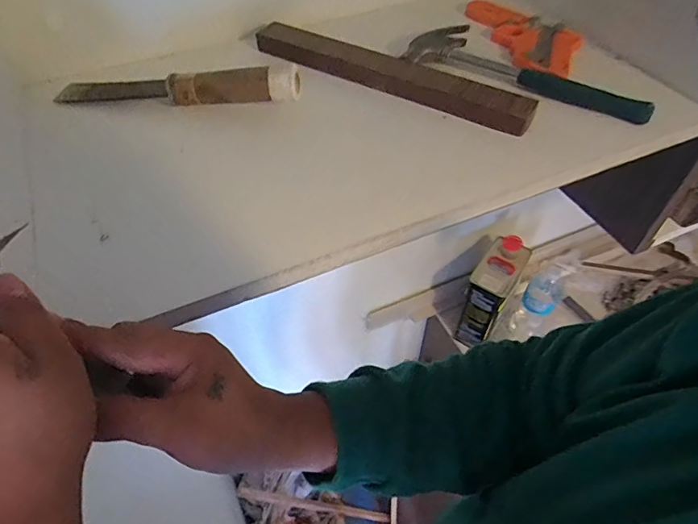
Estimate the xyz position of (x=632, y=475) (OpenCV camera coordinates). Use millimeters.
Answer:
(124, 93, 210)

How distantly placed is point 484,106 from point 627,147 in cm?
13.4

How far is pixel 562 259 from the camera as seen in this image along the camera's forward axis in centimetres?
129.3

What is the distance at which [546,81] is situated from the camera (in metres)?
0.471

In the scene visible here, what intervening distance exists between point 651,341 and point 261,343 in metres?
0.997

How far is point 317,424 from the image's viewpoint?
31.2cm

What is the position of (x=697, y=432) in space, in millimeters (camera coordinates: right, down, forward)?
(145, 71, 200)

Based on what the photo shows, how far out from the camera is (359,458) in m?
0.322

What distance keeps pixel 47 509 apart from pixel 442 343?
3.933ft

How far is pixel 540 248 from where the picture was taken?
4.145 feet

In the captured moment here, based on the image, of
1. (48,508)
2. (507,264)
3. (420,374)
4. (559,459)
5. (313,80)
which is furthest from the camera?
(507,264)

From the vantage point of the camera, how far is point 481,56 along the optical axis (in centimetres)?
51.9

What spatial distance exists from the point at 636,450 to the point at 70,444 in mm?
257

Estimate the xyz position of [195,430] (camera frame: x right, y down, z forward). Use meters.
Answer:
(-0.084, 0.092, 0.264)

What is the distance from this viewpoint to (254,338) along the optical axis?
3.790 ft

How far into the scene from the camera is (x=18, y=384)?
0.684ft

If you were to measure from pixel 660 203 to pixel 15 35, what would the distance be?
74.1cm

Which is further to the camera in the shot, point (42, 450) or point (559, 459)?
point (559, 459)

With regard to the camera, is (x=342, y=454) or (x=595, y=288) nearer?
(x=342, y=454)

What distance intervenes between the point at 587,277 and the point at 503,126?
3.243ft

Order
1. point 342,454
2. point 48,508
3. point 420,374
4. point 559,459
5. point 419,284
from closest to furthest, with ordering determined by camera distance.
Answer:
point 48,508
point 559,459
point 342,454
point 420,374
point 419,284

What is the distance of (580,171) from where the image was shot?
42.8 cm

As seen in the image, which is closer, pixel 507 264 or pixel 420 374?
pixel 420 374
